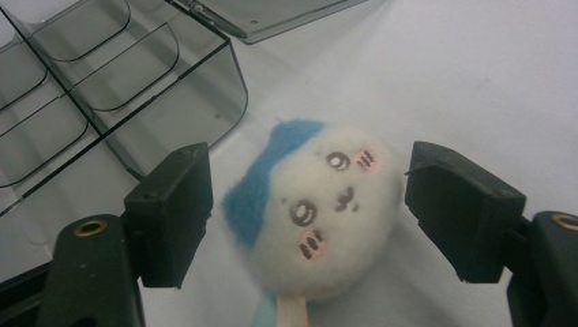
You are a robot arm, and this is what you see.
Query: What's the plush located at [311, 202]'s width? No need to be exact.
Result: 5 cm.
